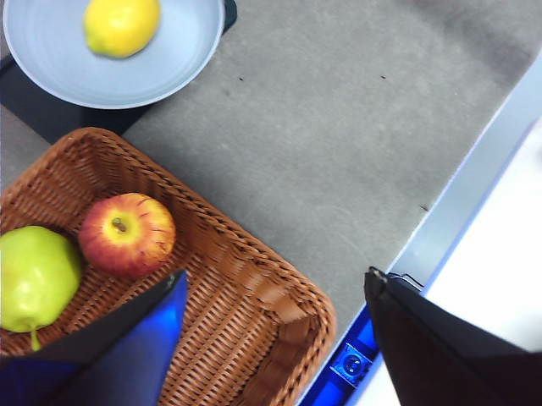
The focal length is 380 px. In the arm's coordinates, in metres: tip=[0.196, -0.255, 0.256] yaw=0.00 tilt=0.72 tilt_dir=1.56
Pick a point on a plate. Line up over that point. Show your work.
Plate: pixel (50, 58)
Where the gripper would land: (275, 325)
Offset right in the picture ≈ -0.255 m
Offset up in the picture ≈ 0.290 m
Picture right, in the arm's axes = (cos(yaw), sin(yaw)) = (cos(0.00), sin(0.00)) = (1.000, 0.000)
Picture up, in the arm's axes = (-sin(yaw), cos(yaw)) = (0.000, 1.000)
Move = offset right × picture right + offset up × picture up = -0.255 × (1.000, 0.000) + 0.290 × (0.000, 1.000) = (-0.255, 0.290) m
Goal = tip + move = (0.196, -0.255) + (-0.255, 0.290) = (-0.059, 0.035) m
Distance to move = √((-0.255)² + 0.290²) = 0.386 m
Lined up already (within 0.02 m)? 0.386 ≥ 0.02, so no
